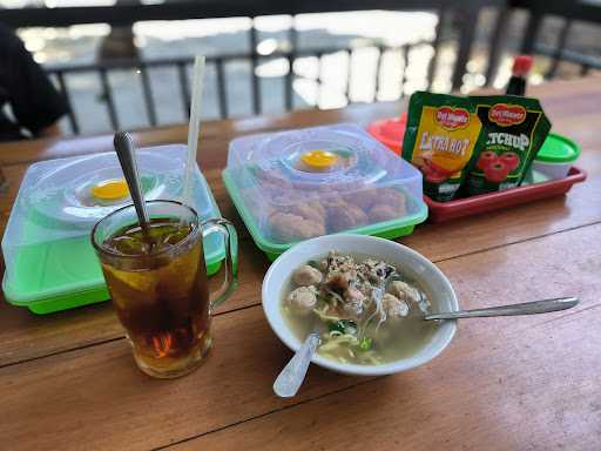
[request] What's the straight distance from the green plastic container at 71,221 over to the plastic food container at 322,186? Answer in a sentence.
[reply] Going straight from the green plastic container at 71,221 to the plastic food container at 322,186 covers 9.9 inches.
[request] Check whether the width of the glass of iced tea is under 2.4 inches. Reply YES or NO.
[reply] NO
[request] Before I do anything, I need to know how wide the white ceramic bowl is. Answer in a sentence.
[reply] The white ceramic bowl is approximately 6.8 inches in width.
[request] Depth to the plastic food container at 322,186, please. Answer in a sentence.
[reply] The camera is separated from the plastic food container at 322,186 by 25.4 inches.
